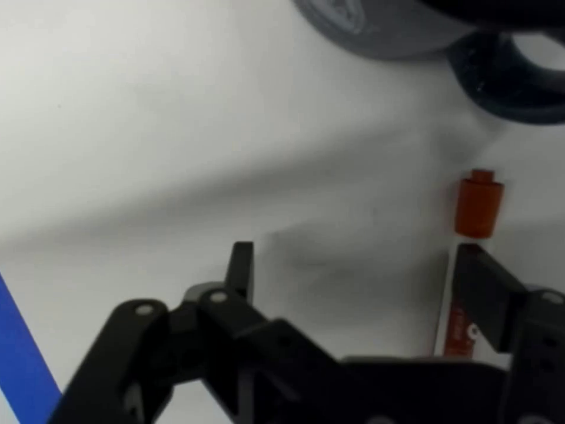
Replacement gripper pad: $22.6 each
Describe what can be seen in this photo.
A black gripper reaches in from the bottom of the photo over a pale surface, with its right finger partly covering a slim white object with a reddish-orange end. Part of a dark mug shows at the top right, and there is a strip of colour at the lower left edge. Soft shadows fall across the surface.
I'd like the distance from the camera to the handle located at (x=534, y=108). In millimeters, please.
140 mm, roughly.
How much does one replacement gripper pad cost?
One replacement gripper pad costs $22.6.
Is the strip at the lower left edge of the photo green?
No, the strip at the lower left is blue.
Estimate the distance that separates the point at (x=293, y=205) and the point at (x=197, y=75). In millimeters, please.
Roughly 66 mm.
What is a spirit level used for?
A spirit level is used to check whether a surface is perfectly horizontal or vertical.
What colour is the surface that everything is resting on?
White or pale grey
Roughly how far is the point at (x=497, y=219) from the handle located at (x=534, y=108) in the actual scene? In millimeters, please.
It's about 69 mm.
